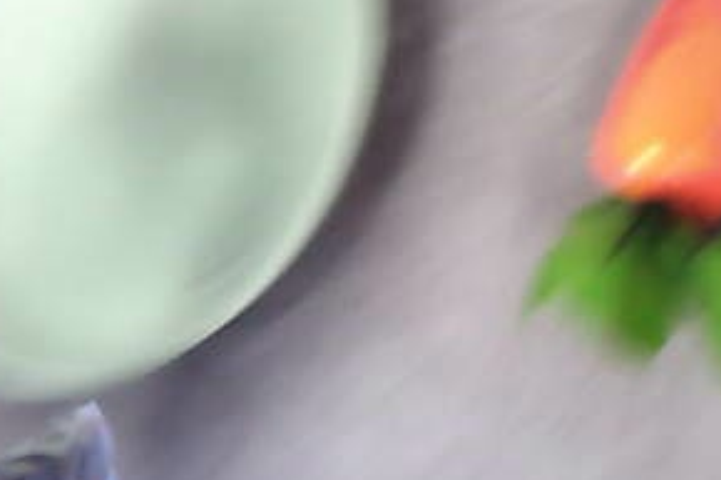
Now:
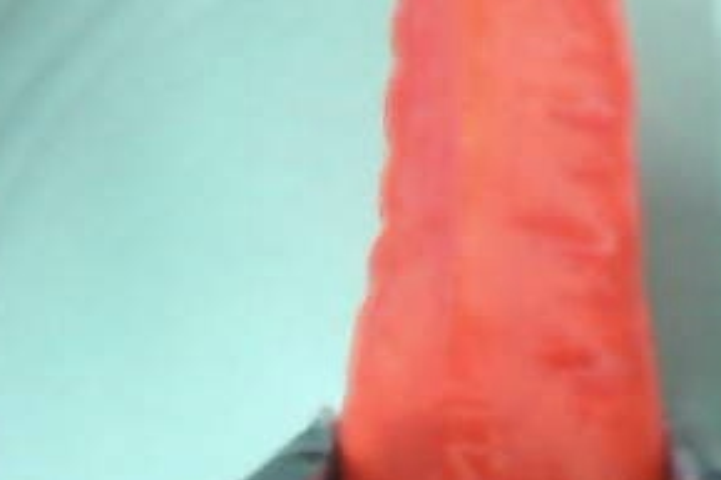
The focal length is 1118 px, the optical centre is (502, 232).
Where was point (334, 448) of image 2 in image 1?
on the gripper
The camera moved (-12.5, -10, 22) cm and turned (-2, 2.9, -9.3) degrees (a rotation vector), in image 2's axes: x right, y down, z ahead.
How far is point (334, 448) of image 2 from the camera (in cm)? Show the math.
In image 1: it moves with the camera, so can't triangulate
Depth by eye ≈ 12.1 cm
